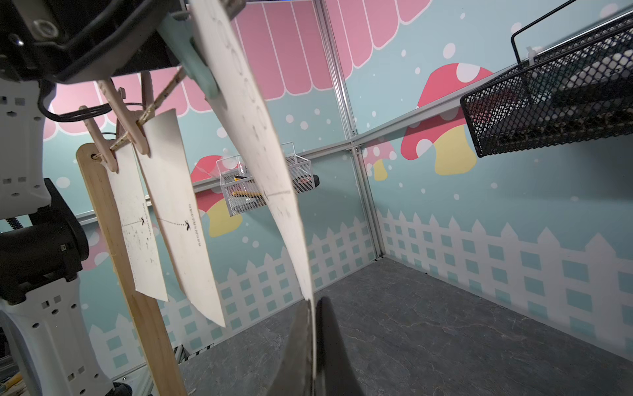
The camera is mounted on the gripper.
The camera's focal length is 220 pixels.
The distance between the lens and the point at (254,83) is 7.4cm.
The scene depth at the point at (431,13) is 49.3cm.
The range from the camera to the point at (113,310) is 61.0cm.
From the look of it, the point at (323,267) is 82.8cm from the camera.
Along the camera's viewing axis, the point at (281,370) is 6.2cm out.
